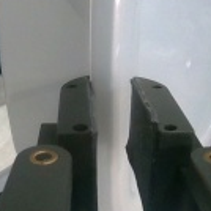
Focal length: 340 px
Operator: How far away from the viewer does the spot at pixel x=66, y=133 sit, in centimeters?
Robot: It's roughly 8.1 centimeters from the lens.
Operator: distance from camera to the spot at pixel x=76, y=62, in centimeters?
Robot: It's about 12.7 centimeters away.
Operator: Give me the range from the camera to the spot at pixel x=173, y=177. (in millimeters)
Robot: Looks like 84 millimeters.
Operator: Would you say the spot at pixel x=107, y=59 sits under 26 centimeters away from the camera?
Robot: yes
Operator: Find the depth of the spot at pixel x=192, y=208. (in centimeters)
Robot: Around 7.8 centimeters.
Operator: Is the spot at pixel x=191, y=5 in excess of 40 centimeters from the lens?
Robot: no
